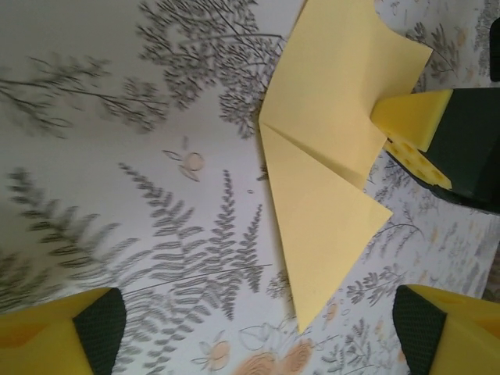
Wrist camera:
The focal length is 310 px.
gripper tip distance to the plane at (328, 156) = 10.2 cm
